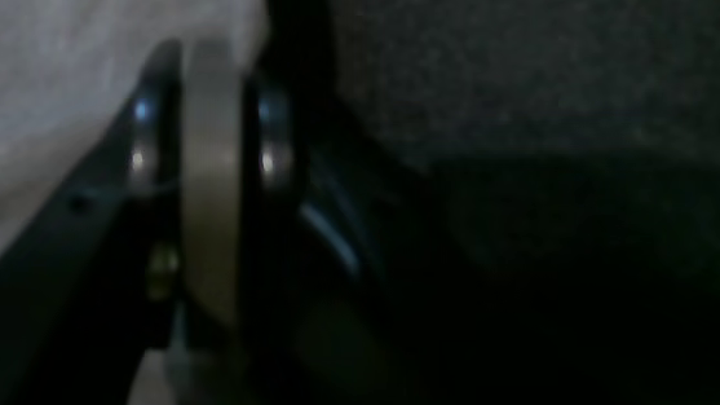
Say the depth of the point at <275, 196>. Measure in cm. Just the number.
9.1
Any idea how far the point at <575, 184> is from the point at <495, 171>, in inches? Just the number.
0.5
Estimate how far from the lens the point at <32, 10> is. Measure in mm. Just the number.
118
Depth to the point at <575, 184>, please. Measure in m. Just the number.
0.116
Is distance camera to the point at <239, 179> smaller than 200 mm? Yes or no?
yes
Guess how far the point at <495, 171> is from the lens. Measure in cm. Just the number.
11.7
